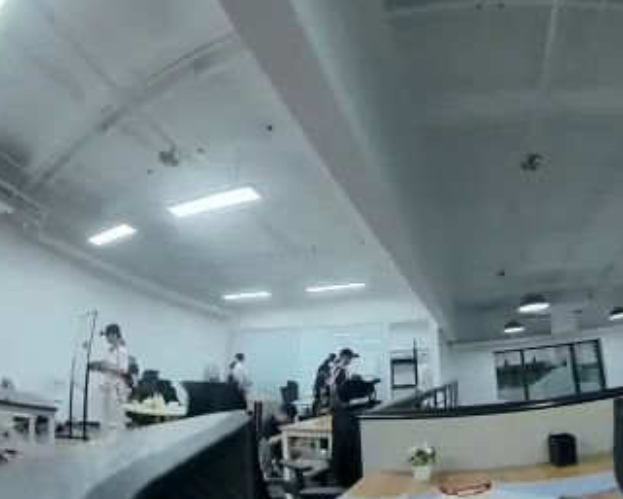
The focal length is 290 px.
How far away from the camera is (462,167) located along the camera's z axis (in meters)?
3.078

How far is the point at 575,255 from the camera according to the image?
13.591 ft

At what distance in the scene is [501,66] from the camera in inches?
75.80

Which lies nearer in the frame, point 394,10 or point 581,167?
point 394,10

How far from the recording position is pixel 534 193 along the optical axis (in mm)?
3096

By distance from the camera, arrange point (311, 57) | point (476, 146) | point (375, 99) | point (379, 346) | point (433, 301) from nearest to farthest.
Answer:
point (311, 57)
point (375, 99)
point (476, 146)
point (433, 301)
point (379, 346)

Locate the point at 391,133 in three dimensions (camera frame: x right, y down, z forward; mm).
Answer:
(480, -782, 1839)

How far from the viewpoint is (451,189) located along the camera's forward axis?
11.278 ft

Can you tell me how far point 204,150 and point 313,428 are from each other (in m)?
3.233

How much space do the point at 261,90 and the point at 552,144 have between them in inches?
123.10

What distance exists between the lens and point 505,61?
6.133ft

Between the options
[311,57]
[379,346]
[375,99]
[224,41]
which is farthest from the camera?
[379,346]

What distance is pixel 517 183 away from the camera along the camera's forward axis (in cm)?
304.5

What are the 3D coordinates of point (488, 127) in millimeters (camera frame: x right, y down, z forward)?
(1694, -1325, 2505)

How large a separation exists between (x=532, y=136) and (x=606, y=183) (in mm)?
1563

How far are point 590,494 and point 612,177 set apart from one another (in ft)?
13.351

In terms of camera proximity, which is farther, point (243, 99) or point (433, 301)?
point (433, 301)

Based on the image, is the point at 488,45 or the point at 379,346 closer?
the point at 488,45

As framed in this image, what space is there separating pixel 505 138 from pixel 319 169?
2.277 meters

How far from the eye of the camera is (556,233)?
376.5 cm

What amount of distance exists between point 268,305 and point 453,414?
6.149 meters

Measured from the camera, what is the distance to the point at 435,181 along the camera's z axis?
3.372 m

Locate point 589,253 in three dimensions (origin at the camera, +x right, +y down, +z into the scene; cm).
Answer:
(533.6, -1.9, 398.4)
